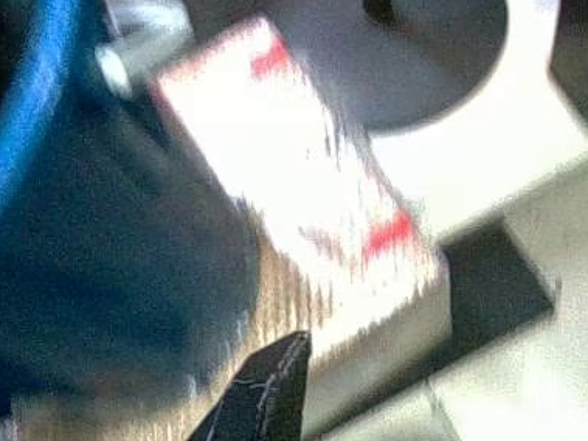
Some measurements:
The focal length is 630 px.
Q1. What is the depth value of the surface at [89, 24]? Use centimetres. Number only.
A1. 26.6

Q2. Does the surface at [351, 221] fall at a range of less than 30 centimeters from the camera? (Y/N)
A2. N

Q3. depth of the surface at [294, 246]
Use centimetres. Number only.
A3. 52.5

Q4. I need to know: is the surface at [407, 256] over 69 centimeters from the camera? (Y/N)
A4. N

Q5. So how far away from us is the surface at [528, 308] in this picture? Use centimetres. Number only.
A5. 71.3

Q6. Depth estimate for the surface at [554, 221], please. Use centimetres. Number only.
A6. 74.5

